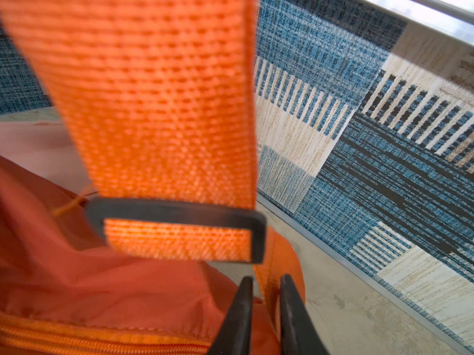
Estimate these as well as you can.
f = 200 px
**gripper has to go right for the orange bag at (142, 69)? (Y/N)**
N

